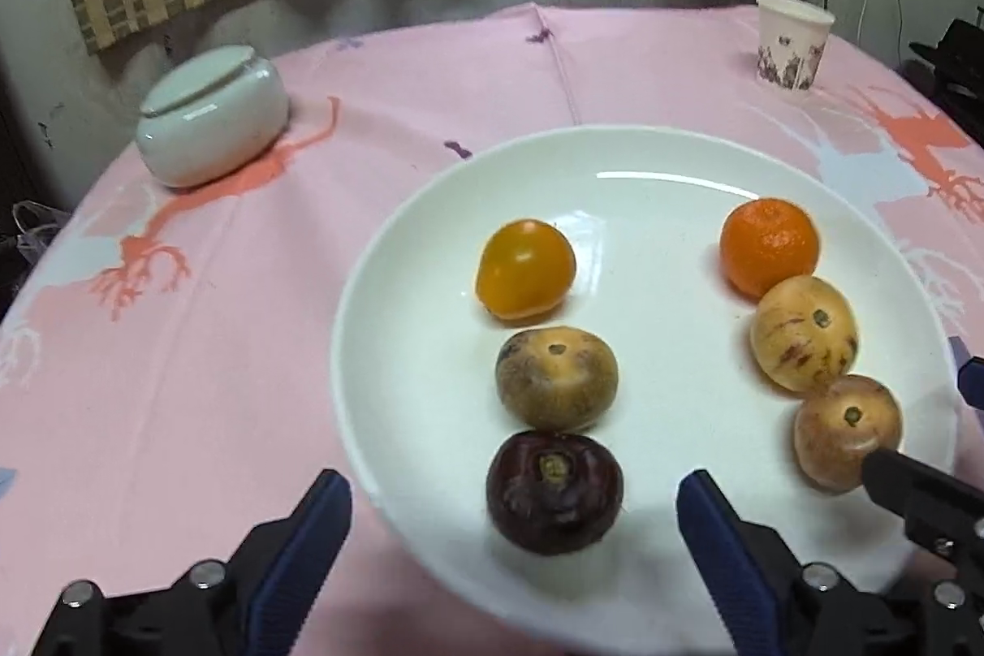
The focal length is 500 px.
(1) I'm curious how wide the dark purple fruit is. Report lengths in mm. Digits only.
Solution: 41
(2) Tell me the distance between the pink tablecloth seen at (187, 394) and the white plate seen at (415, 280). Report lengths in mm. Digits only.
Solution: 126
